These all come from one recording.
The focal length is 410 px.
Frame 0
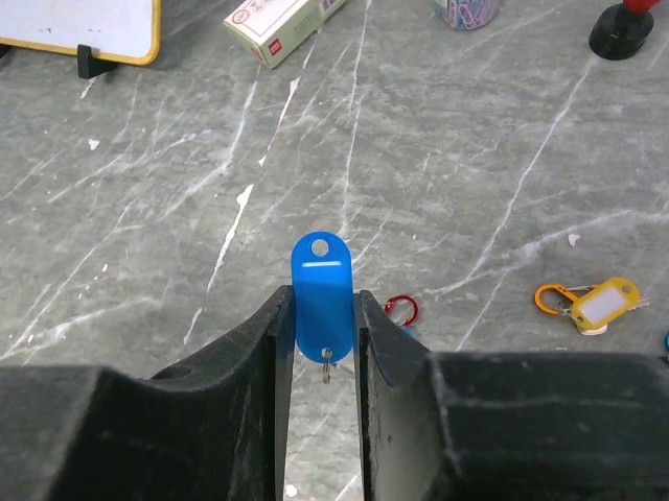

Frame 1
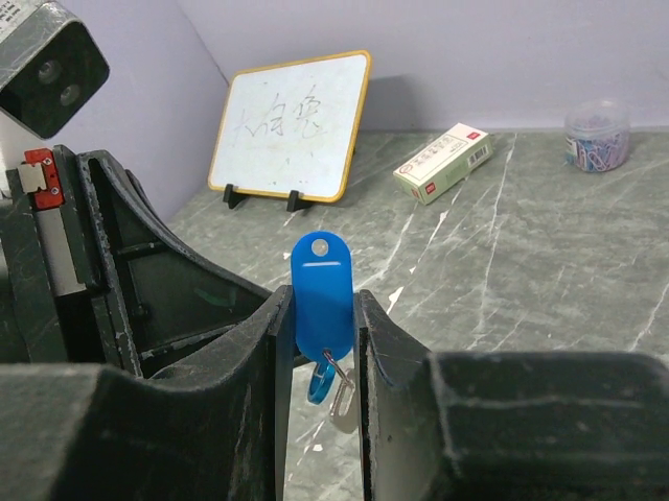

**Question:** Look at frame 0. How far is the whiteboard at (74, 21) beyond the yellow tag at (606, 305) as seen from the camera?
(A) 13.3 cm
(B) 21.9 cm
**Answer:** A

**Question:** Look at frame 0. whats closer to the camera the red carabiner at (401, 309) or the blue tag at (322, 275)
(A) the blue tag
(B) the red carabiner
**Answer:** A

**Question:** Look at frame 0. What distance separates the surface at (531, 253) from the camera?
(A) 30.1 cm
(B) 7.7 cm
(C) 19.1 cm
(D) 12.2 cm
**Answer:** A

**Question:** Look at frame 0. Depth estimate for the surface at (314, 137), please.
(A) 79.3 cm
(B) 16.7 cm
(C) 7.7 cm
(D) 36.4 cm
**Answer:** D

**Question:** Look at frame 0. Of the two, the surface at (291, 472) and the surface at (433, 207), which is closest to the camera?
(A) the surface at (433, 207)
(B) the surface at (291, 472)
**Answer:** B

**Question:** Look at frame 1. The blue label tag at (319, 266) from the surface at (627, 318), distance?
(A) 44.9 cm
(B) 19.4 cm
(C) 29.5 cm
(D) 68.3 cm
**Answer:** C

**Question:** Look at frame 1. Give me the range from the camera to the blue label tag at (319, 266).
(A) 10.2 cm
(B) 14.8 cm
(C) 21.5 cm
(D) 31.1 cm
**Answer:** B

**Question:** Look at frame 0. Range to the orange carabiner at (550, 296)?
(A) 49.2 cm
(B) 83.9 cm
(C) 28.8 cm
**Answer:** C

